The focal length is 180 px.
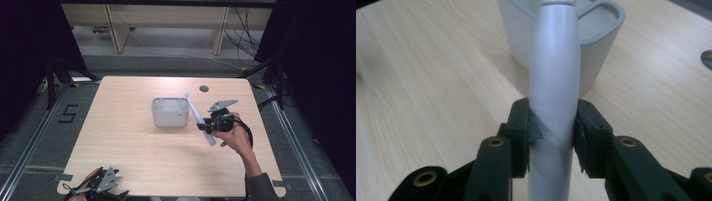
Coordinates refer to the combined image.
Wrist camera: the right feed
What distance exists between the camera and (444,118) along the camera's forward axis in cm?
25.7

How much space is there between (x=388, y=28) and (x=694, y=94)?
53.9 centimetres

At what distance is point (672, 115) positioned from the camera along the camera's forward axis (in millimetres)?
247

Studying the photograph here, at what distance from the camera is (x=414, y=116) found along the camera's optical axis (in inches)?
10.24

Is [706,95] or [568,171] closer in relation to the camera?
[568,171]

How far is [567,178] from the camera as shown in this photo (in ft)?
0.32

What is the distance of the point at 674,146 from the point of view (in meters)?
0.23

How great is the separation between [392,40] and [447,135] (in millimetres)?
234

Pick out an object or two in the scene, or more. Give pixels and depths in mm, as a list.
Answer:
- toothbrush (553, 84): 83 mm

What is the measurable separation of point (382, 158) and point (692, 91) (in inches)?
17.15

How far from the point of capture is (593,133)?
7.3 cm

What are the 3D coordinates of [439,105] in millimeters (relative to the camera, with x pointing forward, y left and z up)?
(268, 139, -7)

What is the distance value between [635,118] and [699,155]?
0.263 feet

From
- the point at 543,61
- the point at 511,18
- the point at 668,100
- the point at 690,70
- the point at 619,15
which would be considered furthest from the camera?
the point at 690,70

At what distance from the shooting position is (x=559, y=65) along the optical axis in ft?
0.27

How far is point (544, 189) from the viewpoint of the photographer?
96 millimetres

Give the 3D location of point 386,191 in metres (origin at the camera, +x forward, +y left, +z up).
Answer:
(0.215, 0.175, -0.109)

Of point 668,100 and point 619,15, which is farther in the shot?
point 668,100
